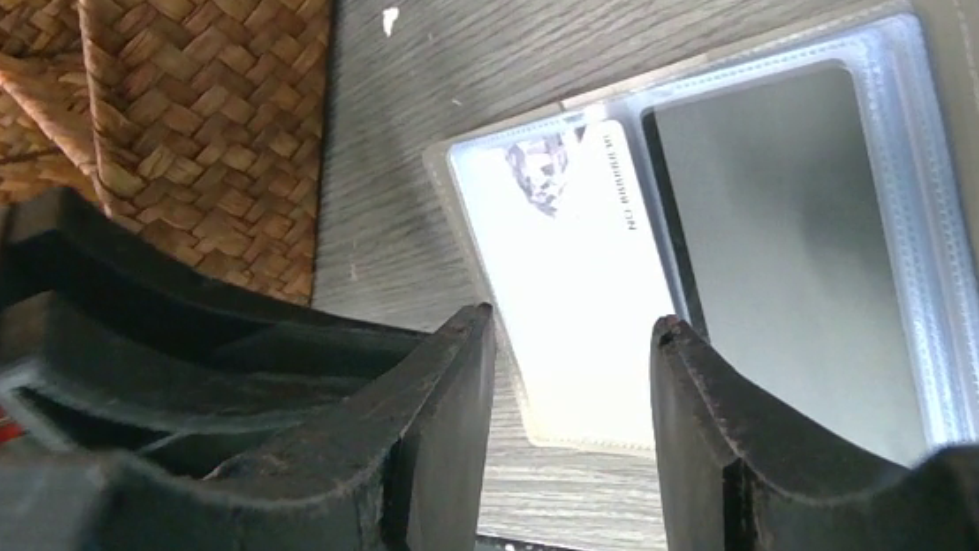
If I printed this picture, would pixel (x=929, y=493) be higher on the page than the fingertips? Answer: no
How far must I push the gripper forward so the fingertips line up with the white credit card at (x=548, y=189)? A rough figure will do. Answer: 6cm
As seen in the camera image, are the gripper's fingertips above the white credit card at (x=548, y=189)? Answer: no
